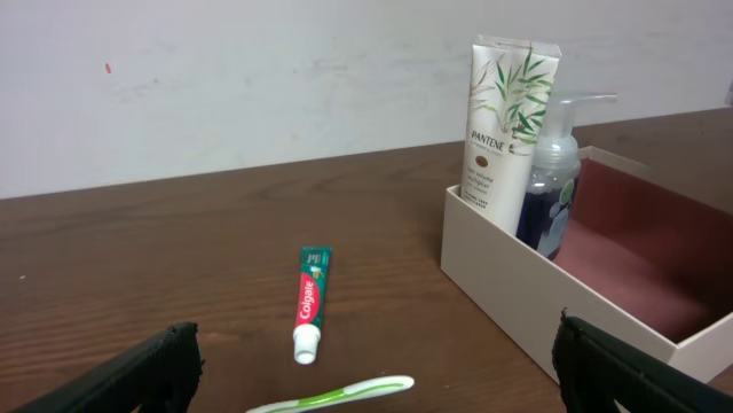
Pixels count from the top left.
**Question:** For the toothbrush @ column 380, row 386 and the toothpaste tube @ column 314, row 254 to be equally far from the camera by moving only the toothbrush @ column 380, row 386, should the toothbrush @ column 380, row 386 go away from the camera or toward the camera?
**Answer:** away from the camera

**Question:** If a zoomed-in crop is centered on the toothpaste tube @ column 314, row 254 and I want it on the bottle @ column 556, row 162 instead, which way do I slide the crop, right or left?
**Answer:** right

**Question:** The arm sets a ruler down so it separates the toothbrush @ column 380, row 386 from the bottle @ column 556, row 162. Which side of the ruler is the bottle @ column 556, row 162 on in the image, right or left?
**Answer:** right

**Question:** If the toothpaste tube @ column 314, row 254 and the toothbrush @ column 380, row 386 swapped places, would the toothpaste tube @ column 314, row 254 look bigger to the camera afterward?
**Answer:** yes

